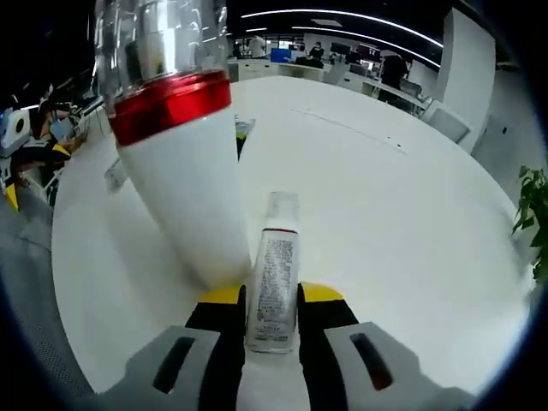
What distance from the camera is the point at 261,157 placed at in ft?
0.79

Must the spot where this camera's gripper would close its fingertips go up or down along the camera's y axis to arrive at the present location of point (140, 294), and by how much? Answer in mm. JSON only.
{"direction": "down", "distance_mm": 20}

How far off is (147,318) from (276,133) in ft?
1.02

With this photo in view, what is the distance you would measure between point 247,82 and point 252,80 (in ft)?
0.17

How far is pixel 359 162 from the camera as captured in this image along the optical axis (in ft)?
0.80

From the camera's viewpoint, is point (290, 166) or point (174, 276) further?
point (290, 166)

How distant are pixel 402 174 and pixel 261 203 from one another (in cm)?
23.3

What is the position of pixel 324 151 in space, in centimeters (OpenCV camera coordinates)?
(8.1, -8.1, 25.7)

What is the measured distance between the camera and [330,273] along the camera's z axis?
134 millimetres

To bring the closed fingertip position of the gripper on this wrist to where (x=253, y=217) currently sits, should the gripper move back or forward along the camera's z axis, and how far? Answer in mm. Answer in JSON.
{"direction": "forward", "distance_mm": 43}

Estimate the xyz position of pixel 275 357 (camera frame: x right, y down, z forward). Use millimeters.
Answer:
(3, 102, 90)

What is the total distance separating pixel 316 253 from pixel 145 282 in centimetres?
15.2

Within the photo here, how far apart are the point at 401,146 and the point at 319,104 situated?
260 mm

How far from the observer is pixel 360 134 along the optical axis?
0.32 metres

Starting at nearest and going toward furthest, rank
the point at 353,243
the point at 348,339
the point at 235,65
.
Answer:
the point at 348,339, the point at 353,243, the point at 235,65

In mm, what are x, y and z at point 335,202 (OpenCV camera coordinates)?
(68, -4, 187)

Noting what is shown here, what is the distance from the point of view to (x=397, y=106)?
2153mm

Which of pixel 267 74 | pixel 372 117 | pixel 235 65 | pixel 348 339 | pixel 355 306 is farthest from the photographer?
pixel 235 65

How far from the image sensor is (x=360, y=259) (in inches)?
5.59

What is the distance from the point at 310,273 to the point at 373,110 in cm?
61.5

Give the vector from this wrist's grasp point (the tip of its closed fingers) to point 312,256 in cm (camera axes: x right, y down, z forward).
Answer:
(2.3, -1.3, 1.7)

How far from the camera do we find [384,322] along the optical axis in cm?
10.1

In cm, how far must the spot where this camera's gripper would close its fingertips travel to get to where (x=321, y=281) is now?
2.8

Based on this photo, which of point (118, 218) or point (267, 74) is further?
point (267, 74)

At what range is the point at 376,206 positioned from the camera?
18.4 centimetres

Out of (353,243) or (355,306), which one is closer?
(355,306)

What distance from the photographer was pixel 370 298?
11.7 cm
